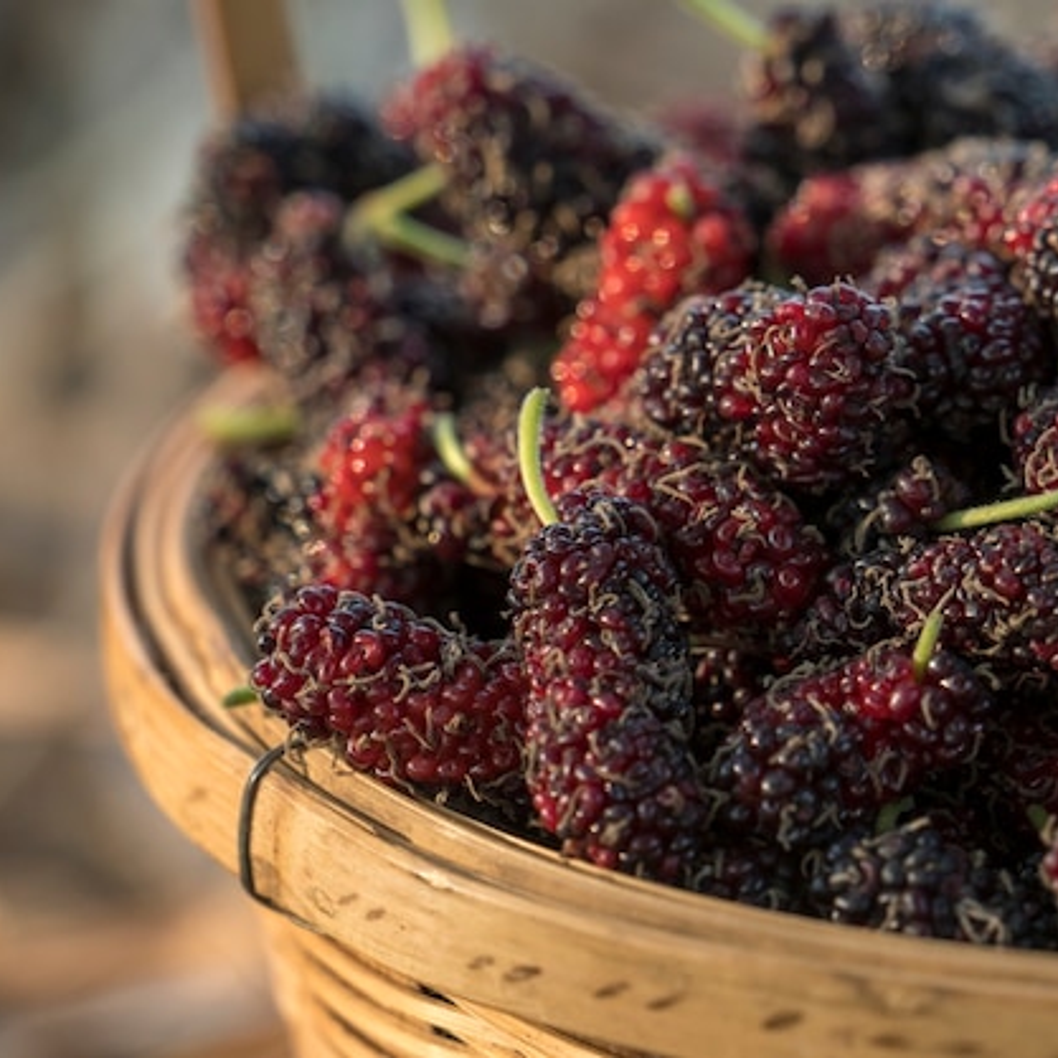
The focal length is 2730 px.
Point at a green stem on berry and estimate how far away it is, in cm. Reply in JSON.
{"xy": [1005, 508], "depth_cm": 24.6}
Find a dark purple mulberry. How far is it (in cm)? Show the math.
Position in the image: (394, 691)
Endpoints: (254, 627), (521, 749)
Apparent span = sqrt((521 - 254)**2 + (749 - 627)**2) = 294 px
Physical span ~ 2.7 cm
Distance = focal length * physical span / apparent span = 2730 * 2.7 / 294 = 25.1 cm
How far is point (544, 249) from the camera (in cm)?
31.2
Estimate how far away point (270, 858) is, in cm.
25.8
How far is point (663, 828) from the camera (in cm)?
23.7
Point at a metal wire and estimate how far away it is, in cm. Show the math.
Position in the image: (247, 830)
Endpoints: (257, 759), (260, 904)
Apparent span = sqrt((260 - 257)**2 + (904 - 759)**2) = 145 px
Physical span ~ 1.4 cm
Distance = focal length * physical span / apparent span = 2730 * 1.4 / 145 = 26.4 cm
